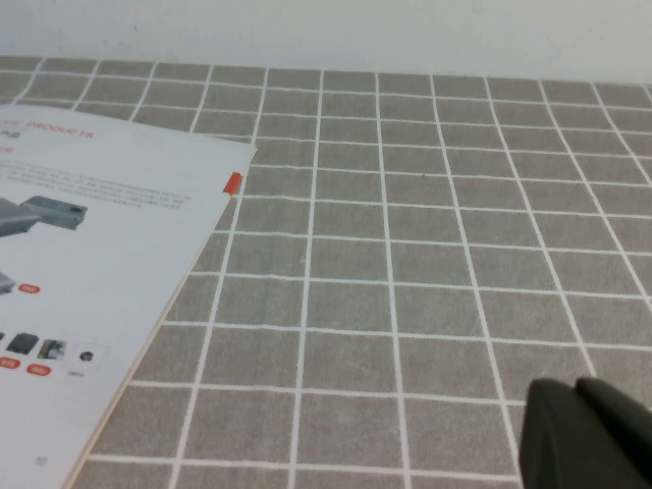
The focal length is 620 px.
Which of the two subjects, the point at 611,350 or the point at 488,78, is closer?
the point at 611,350

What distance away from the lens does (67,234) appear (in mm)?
369

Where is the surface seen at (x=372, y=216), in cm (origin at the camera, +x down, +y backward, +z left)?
(-2.7, -40.4, -3.2)

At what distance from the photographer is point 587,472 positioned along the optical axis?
8.3cm

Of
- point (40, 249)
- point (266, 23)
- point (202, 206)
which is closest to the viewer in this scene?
point (40, 249)

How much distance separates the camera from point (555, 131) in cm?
50.2

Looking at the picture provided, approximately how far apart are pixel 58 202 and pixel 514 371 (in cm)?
29.0

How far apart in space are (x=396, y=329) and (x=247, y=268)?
0.310ft

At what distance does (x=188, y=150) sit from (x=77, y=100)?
121 mm

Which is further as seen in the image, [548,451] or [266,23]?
[266,23]

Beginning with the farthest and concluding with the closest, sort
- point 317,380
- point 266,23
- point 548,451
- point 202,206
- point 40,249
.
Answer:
point 266,23
point 202,206
point 40,249
point 317,380
point 548,451

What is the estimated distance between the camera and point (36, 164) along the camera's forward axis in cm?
42.3

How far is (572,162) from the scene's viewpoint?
467 mm

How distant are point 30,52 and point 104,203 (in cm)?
24.8

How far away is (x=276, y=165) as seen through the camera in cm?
44.4

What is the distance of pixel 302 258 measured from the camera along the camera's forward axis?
14.50 inches

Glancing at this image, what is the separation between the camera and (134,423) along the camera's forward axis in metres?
0.277

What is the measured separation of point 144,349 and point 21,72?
0.344 metres

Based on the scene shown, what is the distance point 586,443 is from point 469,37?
0.509 meters

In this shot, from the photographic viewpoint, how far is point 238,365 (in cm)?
30.4

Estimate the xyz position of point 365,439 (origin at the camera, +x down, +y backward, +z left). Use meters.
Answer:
(0.081, -0.276, -0.018)

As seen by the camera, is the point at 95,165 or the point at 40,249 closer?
the point at 40,249

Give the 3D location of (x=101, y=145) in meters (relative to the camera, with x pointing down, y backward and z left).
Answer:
(-0.081, -0.447, 0.160)
